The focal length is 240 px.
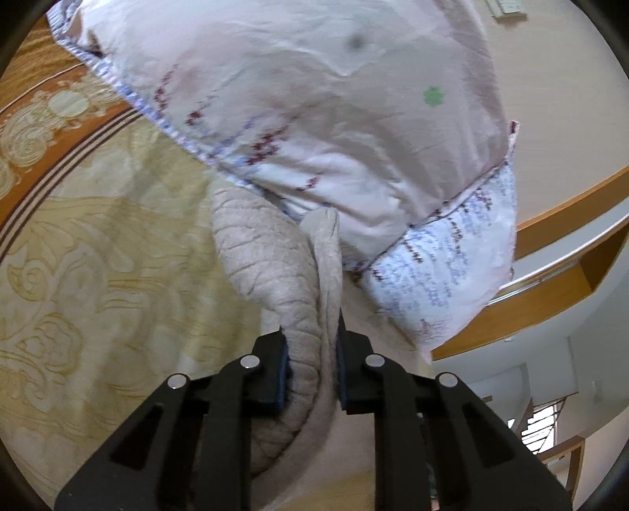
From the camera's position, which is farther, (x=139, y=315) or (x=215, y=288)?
(x=215, y=288)

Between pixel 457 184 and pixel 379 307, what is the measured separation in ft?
0.722

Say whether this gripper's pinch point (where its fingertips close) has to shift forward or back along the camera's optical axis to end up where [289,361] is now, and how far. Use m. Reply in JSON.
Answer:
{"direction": "back", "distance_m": 0.041}

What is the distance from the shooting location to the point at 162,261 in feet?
0.459

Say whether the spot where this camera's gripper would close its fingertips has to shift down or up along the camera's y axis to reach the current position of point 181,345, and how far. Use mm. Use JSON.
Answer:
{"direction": "down", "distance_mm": 21}

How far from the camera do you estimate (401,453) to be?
0.040m

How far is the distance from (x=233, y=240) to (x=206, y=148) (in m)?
0.123

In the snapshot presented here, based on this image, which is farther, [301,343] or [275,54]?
[275,54]

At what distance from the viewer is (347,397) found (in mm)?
67

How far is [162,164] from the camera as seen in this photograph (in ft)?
0.531

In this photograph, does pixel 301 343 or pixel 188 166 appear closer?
pixel 301 343

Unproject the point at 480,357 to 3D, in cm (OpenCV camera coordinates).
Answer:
(149.2, 89.4, 164.3)

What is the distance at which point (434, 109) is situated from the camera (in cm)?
17.3

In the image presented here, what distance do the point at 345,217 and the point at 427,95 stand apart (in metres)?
0.153

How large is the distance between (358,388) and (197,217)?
0.171 metres

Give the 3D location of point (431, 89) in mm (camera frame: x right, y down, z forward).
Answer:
(104, -148, 156)

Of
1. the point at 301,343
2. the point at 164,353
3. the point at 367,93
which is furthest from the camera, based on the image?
the point at 367,93

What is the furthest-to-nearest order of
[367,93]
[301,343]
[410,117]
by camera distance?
[410,117]
[367,93]
[301,343]

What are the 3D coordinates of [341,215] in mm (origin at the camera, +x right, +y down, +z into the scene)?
(29, -44, 251)

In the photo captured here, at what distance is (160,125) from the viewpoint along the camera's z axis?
164mm

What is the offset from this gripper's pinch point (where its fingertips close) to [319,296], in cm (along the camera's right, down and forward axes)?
(0.3, -1.5, -1.5)

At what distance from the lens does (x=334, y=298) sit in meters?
0.116

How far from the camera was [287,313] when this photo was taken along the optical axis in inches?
3.89

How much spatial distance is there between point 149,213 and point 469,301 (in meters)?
0.533

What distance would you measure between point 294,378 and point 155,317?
0.097 m

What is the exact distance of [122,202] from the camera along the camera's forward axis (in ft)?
0.405

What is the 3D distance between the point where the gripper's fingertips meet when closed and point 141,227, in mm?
129
